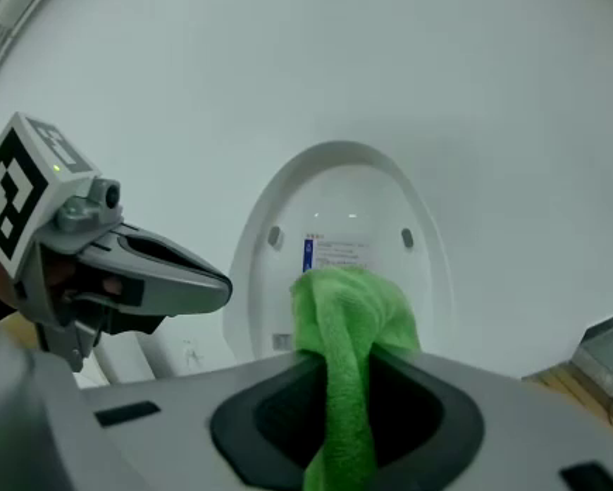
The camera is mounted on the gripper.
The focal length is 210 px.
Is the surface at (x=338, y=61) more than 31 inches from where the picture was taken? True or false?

False.

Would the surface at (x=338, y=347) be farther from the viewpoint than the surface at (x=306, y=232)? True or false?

False.

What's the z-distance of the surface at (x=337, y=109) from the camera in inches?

Roughly 16.2 inches.

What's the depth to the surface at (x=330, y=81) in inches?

Roughly 15.7 inches.

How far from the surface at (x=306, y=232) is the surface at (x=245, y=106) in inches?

Roughly 12.8 inches.

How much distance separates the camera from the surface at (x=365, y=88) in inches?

Roughly 15.3 inches.

